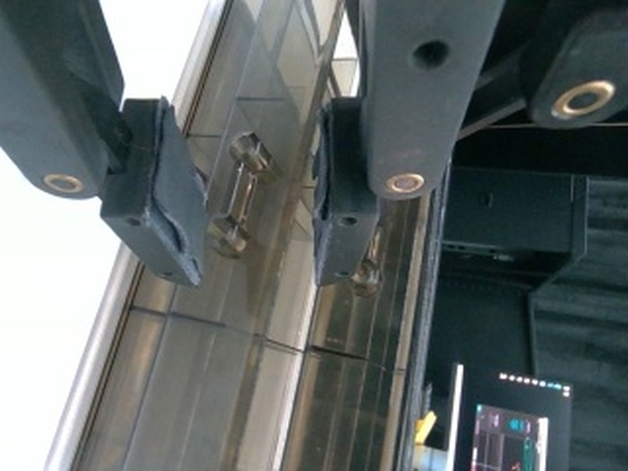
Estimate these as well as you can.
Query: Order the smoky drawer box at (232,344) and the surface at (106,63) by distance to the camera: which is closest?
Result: the surface at (106,63)
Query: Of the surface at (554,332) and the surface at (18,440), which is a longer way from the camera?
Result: the surface at (554,332)
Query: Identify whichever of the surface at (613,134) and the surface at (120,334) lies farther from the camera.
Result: the surface at (613,134)
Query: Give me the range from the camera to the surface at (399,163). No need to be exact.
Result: 7cm
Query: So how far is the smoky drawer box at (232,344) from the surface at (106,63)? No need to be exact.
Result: 8cm
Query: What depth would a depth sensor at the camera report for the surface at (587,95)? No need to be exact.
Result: 6cm
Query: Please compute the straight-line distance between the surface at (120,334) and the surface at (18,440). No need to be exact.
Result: 4cm
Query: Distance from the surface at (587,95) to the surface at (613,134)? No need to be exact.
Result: 129cm
